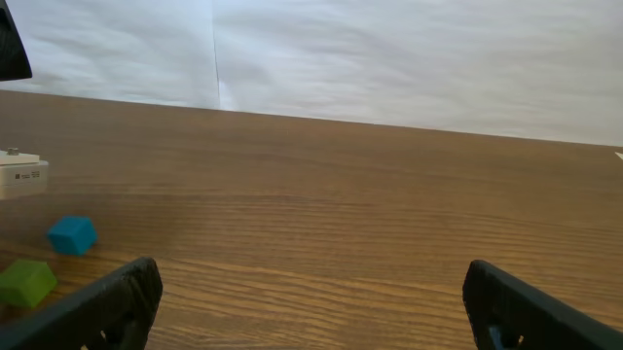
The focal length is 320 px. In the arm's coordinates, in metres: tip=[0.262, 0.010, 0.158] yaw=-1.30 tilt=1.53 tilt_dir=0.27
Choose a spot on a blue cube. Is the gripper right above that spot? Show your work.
Blue cube: at (71, 234)
Spot straight below the gripper: below the picture
Offset right in the picture ≈ -0.222 m
Offset up in the picture ≈ 0.155 m
Picture right, in the arm's axes = (cos(yaw), sin(yaw)) = (cos(-1.30), sin(-1.30)) = (0.267, -0.964)
Picture up, in the arm's axes = (-sin(yaw), cos(yaw)) = (0.964, 0.267)
Move = offset right × picture right + offset up × picture up = -0.222 × (0.267, -0.964) + 0.155 × (0.964, 0.267) = (0.090, 0.255) m
New position = tip + move = (0.262, 0.010) + (0.090, 0.255) = (0.352, 0.265) m
Length of the move = √(0.090² + 0.255²) = 0.270 m
Lined up (within 0.02 m)? 0.270 ≥ 0.02, so no
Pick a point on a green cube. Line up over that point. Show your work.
Green cube: at (26, 282)
Spot straight below the gripper: below the picture
Offset right in the picture ≈ -0.222 m
Offset up in the picture ≈ 0.100 m
Picture right, in the arm's axes = (cos(yaw), sin(yaw)) = (cos(-1.30), sin(-1.30)) = (0.267, -0.964)
Picture up, in the arm's axes = (-sin(yaw), cos(yaw)) = (0.964, 0.267)
Move = offset right × picture right + offset up × picture up = -0.222 × (0.267, -0.964) + 0.100 × (0.964, 0.267) = (0.037, 0.241) m
New position = tip + move = (0.262, 0.010) + (0.037, 0.241) = (0.299, 0.251) m
Length of the move = √(0.037² + 0.241²) = 0.244 m
Lined up already (within 0.02 m)? 0.244 ≥ 0.02, so no
